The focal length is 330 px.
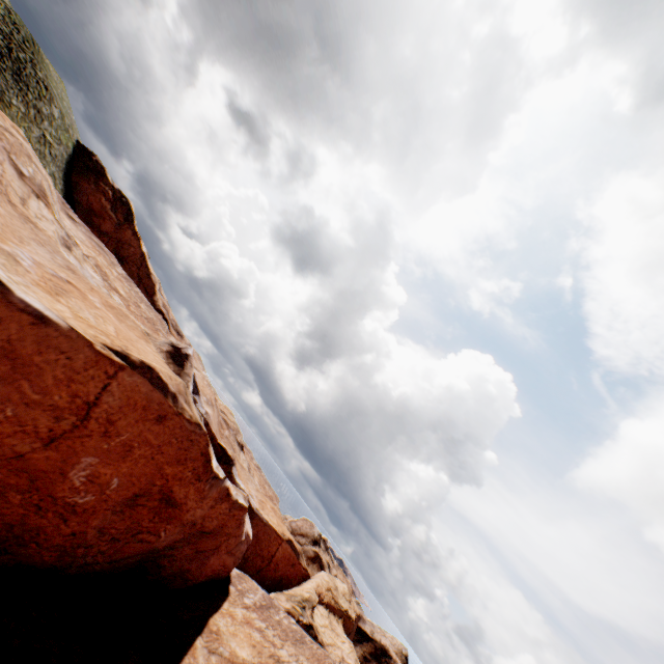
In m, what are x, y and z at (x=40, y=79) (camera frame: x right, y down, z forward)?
(-34.24, -29.72, 39.06)

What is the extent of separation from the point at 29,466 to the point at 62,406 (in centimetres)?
236

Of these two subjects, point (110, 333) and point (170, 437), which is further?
point (170, 437)

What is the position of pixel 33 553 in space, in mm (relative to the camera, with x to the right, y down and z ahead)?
(-10781, 8006, 12000)

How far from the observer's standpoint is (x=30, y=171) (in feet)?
54.8

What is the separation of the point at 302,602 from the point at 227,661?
15.4 meters

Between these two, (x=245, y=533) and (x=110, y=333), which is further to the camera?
(x=245, y=533)

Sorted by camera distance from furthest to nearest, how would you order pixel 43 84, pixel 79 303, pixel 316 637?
pixel 43 84 → pixel 316 637 → pixel 79 303

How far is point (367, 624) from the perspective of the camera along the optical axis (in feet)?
140

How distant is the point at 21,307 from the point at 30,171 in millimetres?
13949

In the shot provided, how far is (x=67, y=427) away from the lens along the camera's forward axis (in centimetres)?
980

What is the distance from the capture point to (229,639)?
60.3 ft

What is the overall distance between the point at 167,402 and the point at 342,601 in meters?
38.0

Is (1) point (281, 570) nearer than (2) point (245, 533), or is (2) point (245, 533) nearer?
(2) point (245, 533)

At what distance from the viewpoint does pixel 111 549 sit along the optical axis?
14.5 meters

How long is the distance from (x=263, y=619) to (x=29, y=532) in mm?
16097

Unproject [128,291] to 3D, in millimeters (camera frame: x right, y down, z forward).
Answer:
(-21032, -4228, 34250)

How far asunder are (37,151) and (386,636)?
72782 mm

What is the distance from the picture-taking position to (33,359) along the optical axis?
845 centimetres

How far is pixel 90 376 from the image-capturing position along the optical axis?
9.55 m

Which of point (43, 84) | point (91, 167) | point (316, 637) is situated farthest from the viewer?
point (91, 167)

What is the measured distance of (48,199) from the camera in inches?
693

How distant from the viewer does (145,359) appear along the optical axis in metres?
11.4
